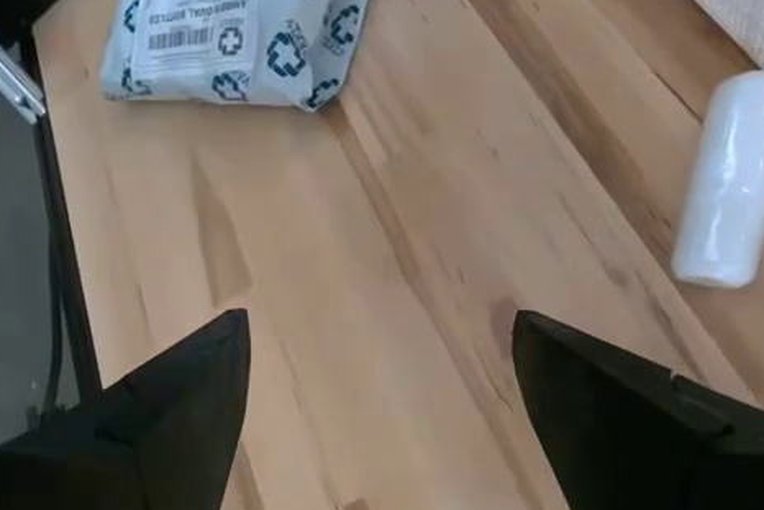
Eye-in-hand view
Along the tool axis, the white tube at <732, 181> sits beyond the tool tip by 9.2 cm.
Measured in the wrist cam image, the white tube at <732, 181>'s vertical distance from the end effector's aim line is 0.9 cm up.
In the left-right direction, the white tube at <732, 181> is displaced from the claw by 13.2 cm to the right.
